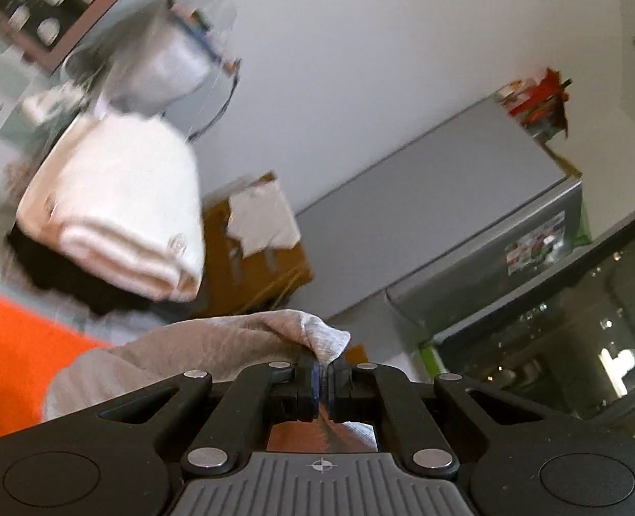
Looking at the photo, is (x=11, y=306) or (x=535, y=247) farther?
(x=535, y=247)

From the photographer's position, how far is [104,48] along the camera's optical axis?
724 millimetres

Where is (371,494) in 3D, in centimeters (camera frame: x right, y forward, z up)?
(0.8, 5.3, -3.8)

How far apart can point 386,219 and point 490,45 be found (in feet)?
2.423

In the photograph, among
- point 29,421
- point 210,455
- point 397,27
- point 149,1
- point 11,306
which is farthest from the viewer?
point 397,27

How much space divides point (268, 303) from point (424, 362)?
84.7cm

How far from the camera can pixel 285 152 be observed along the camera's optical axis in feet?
4.141

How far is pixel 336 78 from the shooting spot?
3.564ft

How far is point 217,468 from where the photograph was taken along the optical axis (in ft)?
0.189

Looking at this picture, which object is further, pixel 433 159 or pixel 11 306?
pixel 433 159

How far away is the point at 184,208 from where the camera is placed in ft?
1.584

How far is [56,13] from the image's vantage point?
0.509 meters

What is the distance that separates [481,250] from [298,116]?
709mm

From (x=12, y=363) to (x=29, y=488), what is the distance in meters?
0.430

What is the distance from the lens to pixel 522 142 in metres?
1.126

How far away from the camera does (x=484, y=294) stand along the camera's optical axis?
1.378m

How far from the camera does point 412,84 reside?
3.830 feet

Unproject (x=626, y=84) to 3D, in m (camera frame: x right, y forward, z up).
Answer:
(1.513, 1.278, 0.854)

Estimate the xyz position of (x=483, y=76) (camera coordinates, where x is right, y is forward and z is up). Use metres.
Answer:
(0.604, 1.192, 0.661)

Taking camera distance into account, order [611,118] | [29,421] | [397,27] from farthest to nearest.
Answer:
[611,118] > [397,27] > [29,421]

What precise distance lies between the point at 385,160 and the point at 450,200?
324 millimetres

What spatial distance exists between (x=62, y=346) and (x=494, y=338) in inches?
65.60

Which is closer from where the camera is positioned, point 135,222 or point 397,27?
point 135,222
